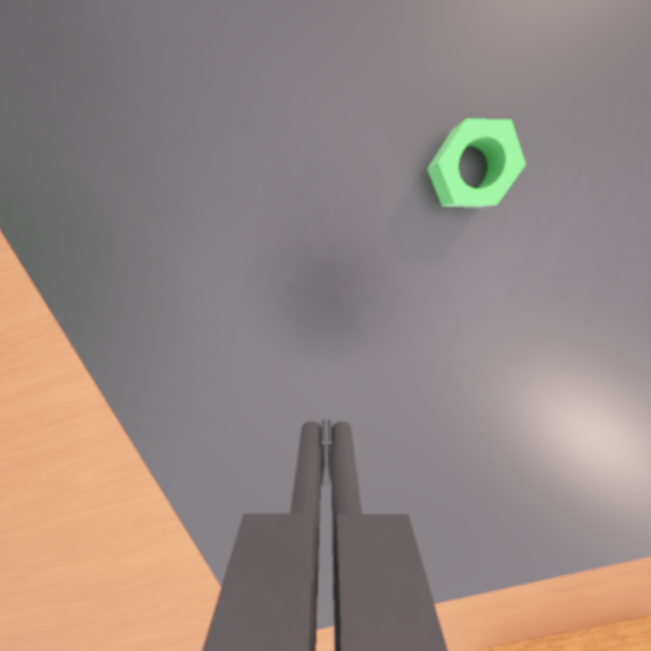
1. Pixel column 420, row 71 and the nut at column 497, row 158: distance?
6.1 centimetres
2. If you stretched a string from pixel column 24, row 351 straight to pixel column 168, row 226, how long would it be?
129.9 centimetres
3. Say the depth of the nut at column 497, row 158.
18.1 centimetres
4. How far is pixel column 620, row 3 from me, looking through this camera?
17.2 centimetres
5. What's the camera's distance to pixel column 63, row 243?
20.6 centimetres
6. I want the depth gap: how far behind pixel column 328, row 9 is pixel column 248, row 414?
6.4 centimetres
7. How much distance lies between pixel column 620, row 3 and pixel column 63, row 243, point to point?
32.8 centimetres
